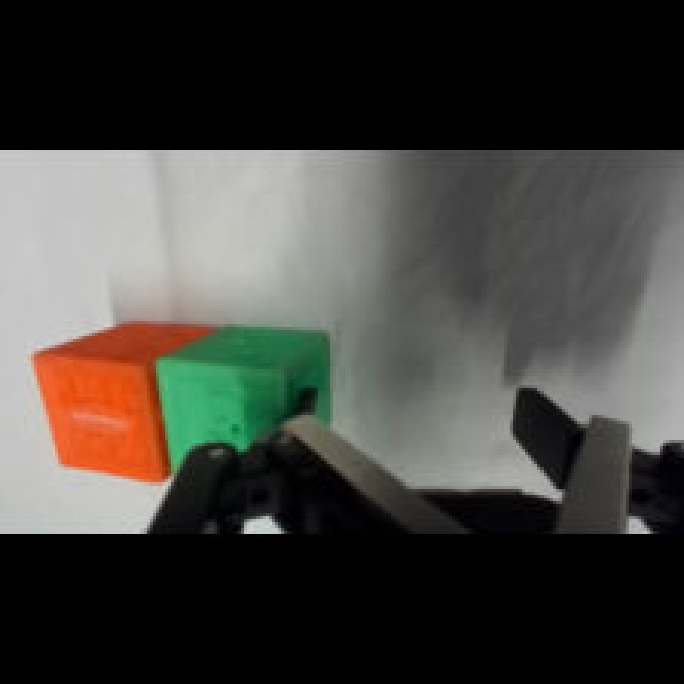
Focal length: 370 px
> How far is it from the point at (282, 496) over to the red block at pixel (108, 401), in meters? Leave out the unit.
0.095
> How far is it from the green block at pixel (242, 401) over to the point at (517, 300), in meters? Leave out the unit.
0.126
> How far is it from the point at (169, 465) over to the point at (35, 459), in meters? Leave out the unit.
0.145
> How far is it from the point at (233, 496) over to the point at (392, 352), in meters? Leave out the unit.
0.105
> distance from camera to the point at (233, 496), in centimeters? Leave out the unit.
9.8
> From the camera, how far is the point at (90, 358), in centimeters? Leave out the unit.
15.1
